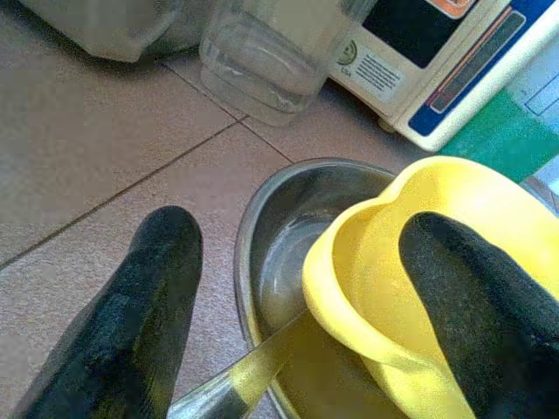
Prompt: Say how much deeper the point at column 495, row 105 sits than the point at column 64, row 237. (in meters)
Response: In this image, the point at column 495, row 105 is behind the point at column 64, row 237 by roughly 0.103 m.

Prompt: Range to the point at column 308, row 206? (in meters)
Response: The picture puts the point at column 308, row 206 at a depth of 0.186 m.

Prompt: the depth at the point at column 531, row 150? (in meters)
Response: The camera sees the point at column 531, row 150 at a depth of 0.235 m.

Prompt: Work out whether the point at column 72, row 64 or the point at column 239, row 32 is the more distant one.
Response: Ranking the point at column 72, row 64 and the point at column 239, row 32 by depth, the farther comes out as the point at column 239, row 32.

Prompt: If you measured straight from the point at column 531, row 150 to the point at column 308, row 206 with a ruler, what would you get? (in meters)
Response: Taking depth into account, the point at column 531, row 150 and the point at column 308, row 206 are 0.164 m apart.

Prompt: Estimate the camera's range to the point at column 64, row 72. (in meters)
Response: The range from the camera to the point at column 64, row 72 is 0.189 m.

